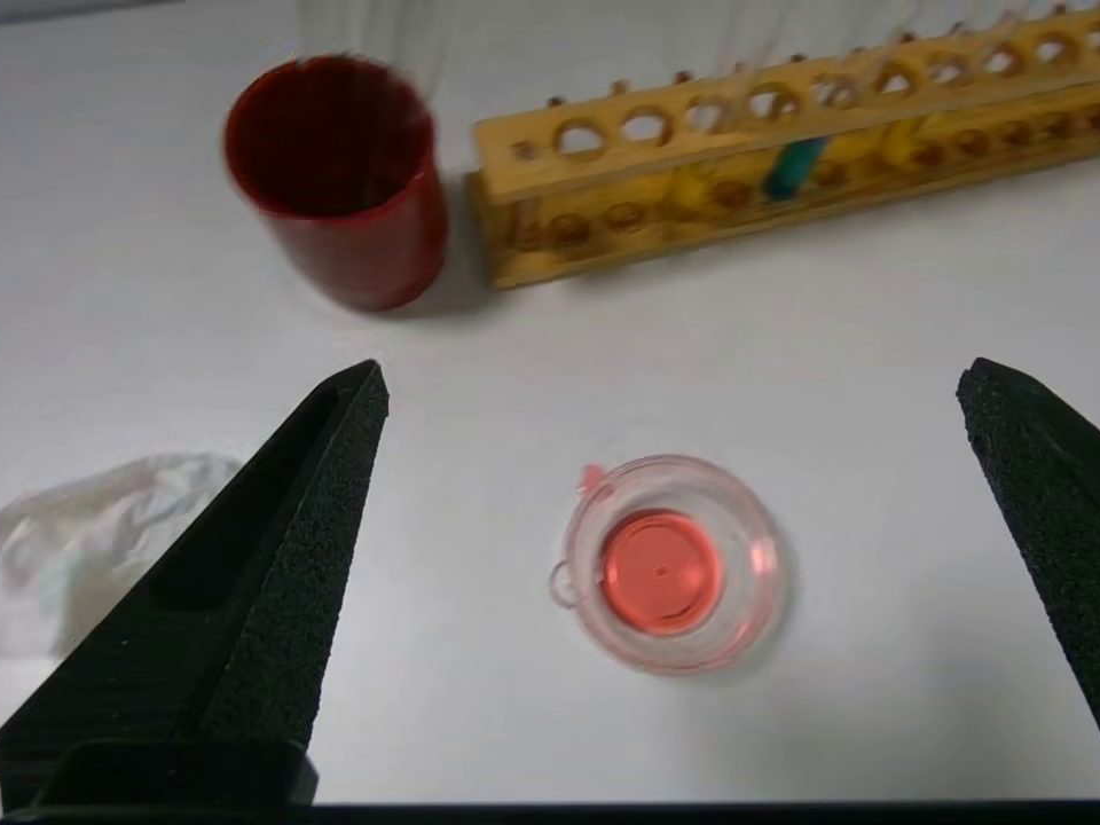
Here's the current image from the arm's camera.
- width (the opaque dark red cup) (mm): 78
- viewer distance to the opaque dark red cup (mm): 324
